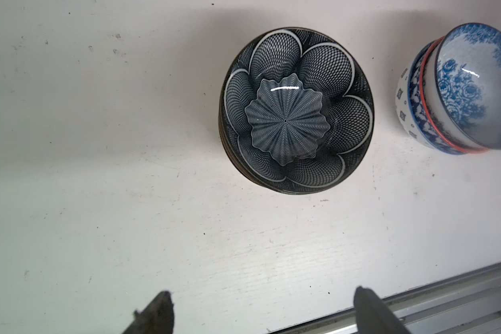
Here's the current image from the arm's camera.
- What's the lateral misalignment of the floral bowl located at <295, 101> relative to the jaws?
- right by 2.4 centimeters
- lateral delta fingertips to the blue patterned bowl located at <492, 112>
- right by 23.7 centimeters
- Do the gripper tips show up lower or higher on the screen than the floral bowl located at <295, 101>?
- lower
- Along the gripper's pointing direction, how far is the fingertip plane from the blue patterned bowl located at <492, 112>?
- approximately 20.7 centimeters
